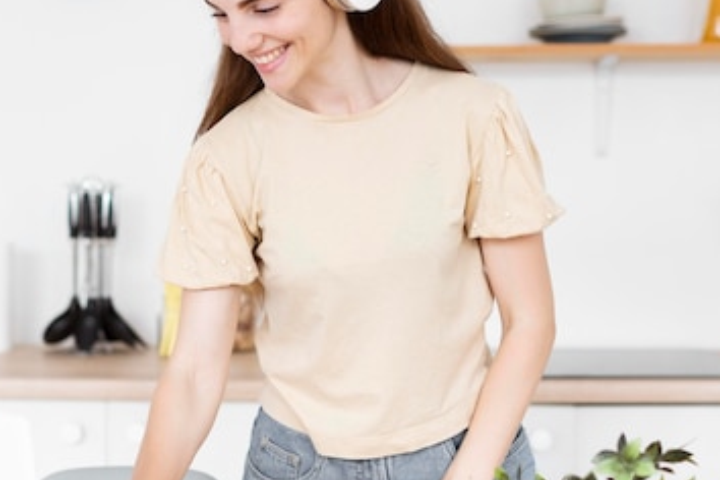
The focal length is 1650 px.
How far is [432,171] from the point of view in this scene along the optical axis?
200cm

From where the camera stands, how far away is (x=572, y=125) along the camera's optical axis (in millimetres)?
3606

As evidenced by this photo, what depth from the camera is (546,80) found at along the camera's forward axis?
3.60 metres

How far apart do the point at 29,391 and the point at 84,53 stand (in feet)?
2.83

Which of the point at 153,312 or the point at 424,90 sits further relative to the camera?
the point at 153,312

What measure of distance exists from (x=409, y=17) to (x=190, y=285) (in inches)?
17.2

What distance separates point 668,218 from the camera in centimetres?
362

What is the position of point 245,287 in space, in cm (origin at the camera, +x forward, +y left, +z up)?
(207, 14, -6)

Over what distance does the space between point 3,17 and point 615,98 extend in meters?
1.36

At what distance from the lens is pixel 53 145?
3653mm

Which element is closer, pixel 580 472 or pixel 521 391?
pixel 521 391

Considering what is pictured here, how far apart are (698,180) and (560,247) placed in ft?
1.09

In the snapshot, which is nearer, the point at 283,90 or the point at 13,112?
the point at 283,90

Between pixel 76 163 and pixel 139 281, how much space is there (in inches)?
11.7

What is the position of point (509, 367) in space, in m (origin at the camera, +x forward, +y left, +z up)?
(1.96, -0.18, -0.15)

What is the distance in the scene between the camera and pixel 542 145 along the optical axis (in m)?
3.61

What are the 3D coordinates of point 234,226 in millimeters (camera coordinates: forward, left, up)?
(2018, 153, 16)

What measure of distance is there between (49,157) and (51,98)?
13cm

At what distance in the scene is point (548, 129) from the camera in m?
3.61

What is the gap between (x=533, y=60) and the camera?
3538 millimetres

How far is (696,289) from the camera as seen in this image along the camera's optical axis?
11.9 feet
